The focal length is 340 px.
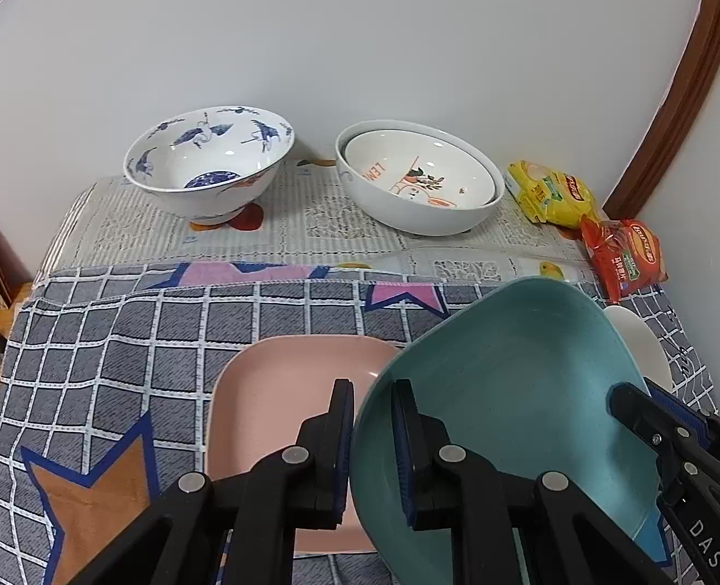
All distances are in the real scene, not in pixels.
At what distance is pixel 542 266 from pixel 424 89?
277 millimetres

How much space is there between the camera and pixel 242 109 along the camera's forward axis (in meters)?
0.347

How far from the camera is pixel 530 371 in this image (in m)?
0.136

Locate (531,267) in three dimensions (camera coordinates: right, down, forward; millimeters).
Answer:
(200, -30, 360)

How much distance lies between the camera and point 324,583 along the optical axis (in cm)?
15.0

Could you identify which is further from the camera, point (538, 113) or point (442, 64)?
point (538, 113)

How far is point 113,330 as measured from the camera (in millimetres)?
221

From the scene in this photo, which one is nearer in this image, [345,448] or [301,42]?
[345,448]

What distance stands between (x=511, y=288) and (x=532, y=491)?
0.284 ft

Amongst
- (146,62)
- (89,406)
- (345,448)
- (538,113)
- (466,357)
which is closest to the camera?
(345,448)

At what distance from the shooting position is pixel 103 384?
0.621ft

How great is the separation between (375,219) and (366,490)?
288 mm

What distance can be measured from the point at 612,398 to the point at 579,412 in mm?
21

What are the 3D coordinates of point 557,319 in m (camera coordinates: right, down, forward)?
(0.092, 0.012, 0.138)

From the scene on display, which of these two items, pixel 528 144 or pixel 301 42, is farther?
pixel 528 144

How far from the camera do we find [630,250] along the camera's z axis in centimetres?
35.8

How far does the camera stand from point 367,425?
4.24 inches

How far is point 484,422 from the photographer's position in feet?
0.411

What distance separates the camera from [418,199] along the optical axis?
38.9 cm

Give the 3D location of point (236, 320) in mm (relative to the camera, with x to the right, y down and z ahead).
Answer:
(-98, 21, 253)

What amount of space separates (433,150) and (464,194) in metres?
0.080

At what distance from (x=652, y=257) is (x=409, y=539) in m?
0.524

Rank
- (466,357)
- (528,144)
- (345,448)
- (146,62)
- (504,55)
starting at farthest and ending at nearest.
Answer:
(528,144), (504,55), (146,62), (466,357), (345,448)
